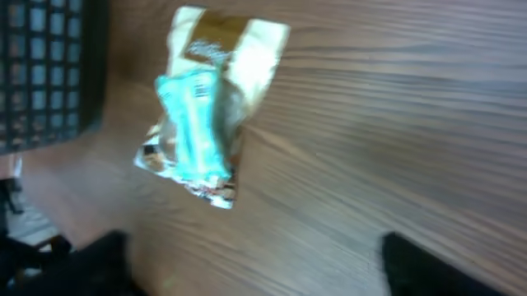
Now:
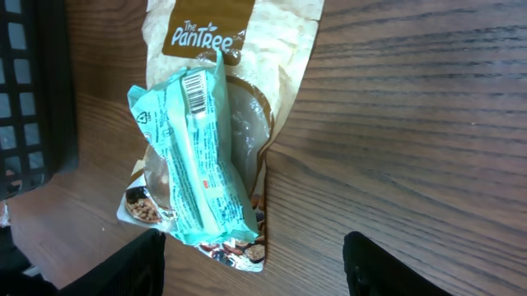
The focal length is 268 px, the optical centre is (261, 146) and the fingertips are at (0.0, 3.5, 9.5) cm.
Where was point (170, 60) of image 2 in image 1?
[186, 61]
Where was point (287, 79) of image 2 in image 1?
[259, 84]
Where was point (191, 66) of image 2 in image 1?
[200, 67]
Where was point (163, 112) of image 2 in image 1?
[179, 94]
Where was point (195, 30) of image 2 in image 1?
[204, 45]
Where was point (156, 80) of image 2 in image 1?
[175, 72]
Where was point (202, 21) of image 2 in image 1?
[208, 41]
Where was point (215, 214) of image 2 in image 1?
[205, 159]
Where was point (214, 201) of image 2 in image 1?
[205, 151]
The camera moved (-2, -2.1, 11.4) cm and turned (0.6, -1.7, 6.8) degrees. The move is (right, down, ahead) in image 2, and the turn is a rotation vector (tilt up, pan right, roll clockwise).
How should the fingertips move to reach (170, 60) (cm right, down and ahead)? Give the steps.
Same point in image 1: (186, 61)
Lens distortion: small, but the shift is too small to rely on once the turn is undone
Depth ~ 19.9 cm
Right of the camera = (x - centre x) * depth / focal length = (170 - 261) * 19.9 / 268 = -6.8 cm
Down from the camera = (y - centre y) * depth / focal length = (60 - 146) * 19.9 / 268 = -6.4 cm
Offset = (right, down, depth) - fingertips = (-6.8, -6.4, 19.9) - (0.0, 3.5, 9.5) = (-6.8, -9.9, 10.4) cm
Is that point where the fingertips would close? no
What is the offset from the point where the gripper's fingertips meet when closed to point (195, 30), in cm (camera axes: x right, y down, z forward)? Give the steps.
Same point in image 1: (204, 45)
Lens distortion: small
Without the rotation = (204, 45) rotated by (-0.6, 1.7, -6.8) degrees = (201, 56)
Disparity in y = 56 - 30 = 26 px
Pixels from centre = 56 - 146 = -90 px
Depth = (focal length * move down - pixels from centre * move ahead) / disparity = (268 * (-2.1) - (-90) * 11.4) / 26 = (-562.8 - (-1026)) / 26 = 463.2 / 26 = 17.8 cm
Right of the camera = (x - centre x) * depth / focal length = (195 - 261) * 17.8 / 268 = -4.4 cm
Down from the camera = (y - centre y) * depth / focal length = (30 - 146) * 17.8 / 268 = -7.7 cm
Offset = (right, down, depth) - fingertips = (-4.4, -7.7, 17.8) - (0.0, 3.5, 9.5) = (-4.4, -11.2, 8.3) cm
Is that point where the fingertips would close? no
